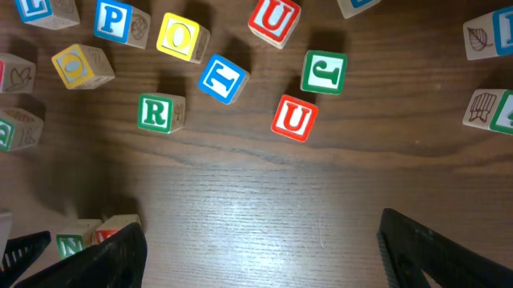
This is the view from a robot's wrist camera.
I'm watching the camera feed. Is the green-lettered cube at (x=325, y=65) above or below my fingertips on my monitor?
above
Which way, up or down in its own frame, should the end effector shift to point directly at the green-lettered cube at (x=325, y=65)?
up
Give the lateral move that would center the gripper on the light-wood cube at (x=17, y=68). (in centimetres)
22.0 left
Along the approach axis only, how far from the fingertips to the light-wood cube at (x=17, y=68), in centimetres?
17.2
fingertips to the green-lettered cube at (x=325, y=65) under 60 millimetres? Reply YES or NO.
NO
